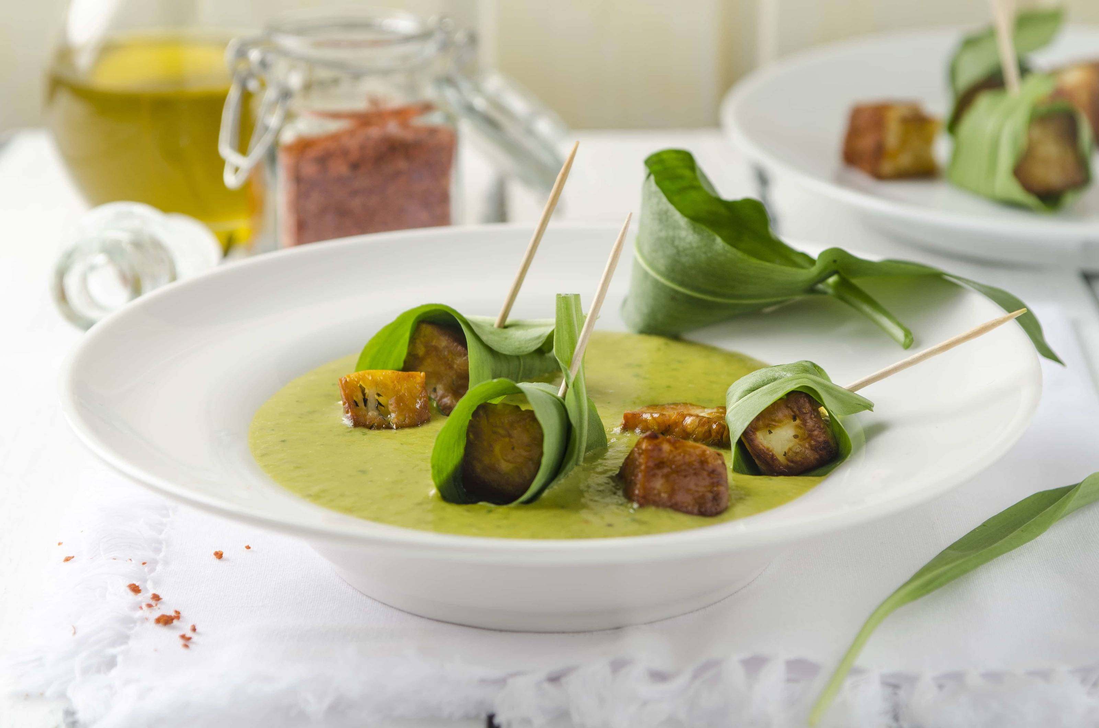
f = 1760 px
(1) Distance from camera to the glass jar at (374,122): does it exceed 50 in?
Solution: No
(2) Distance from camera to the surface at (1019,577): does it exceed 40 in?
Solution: No
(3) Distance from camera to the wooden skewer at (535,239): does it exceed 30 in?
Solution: No
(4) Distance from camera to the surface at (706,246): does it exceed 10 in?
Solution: Yes
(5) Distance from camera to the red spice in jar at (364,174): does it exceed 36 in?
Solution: No
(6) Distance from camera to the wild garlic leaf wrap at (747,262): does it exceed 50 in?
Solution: No
